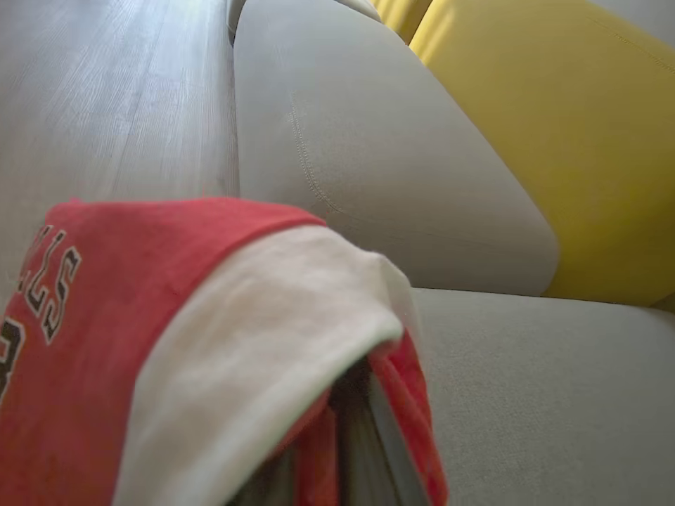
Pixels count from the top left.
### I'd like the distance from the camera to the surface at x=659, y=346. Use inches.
Its depth is about 22.5 in.

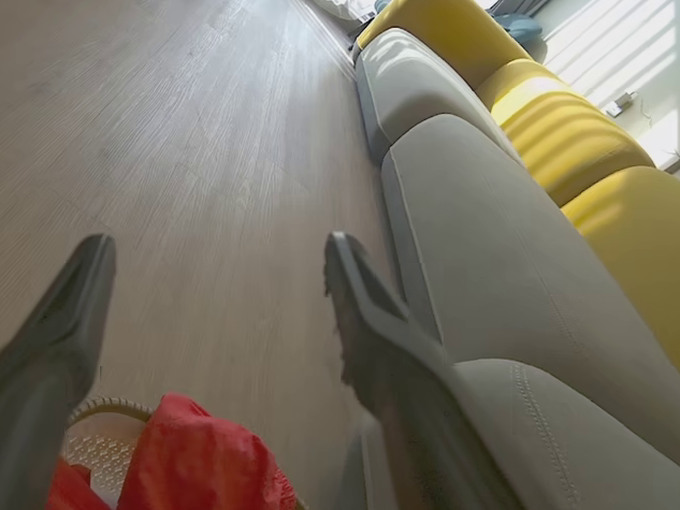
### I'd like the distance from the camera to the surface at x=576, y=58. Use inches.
Its depth is about 129.6 in.

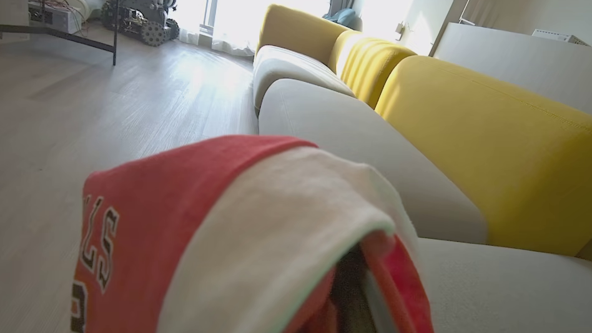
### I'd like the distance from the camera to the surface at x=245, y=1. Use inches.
Its depth is about 146.2 in.

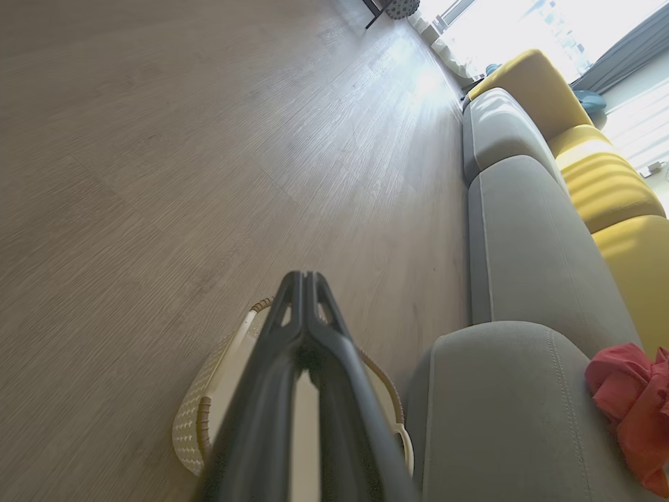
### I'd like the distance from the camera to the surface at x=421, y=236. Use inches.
Its depth is about 49.2 in.

